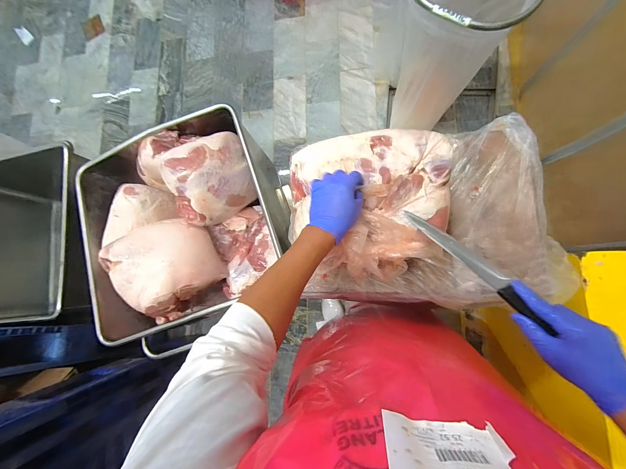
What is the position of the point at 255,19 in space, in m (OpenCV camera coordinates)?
(-0.341, -1.277, 1.612)

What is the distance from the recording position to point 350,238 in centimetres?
51.6

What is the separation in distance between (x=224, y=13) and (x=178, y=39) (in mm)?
333

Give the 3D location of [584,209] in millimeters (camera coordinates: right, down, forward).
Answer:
(1128, -105, 1129)

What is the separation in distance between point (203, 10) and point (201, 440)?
7.144 ft

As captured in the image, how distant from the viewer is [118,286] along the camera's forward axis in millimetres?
773

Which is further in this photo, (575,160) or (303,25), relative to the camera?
(303,25)

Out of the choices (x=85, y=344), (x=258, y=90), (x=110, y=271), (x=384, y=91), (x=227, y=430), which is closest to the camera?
(x=227, y=430)

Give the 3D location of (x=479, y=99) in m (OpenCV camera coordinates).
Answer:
(0.841, -0.685, 1.377)

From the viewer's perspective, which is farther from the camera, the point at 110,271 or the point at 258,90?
the point at 258,90

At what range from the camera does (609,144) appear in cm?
97.4

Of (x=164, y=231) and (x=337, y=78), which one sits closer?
(x=164, y=231)

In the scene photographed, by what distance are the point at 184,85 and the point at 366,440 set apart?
6.549ft

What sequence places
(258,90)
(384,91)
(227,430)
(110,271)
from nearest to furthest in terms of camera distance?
1. (227,430)
2. (110,271)
3. (384,91)
4. (258,90)

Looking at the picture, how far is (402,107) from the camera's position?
110.2 centimetres

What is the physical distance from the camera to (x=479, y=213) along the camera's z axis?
2.134 ft

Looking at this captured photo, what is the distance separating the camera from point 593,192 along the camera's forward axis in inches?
42.45

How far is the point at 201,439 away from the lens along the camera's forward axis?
0.707 feet

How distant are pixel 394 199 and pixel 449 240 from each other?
0.402ft

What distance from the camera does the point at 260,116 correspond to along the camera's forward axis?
1588mm

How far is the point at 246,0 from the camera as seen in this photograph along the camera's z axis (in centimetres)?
162.6

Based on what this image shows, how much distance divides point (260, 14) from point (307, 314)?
1760mm

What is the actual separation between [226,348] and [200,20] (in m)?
2.056
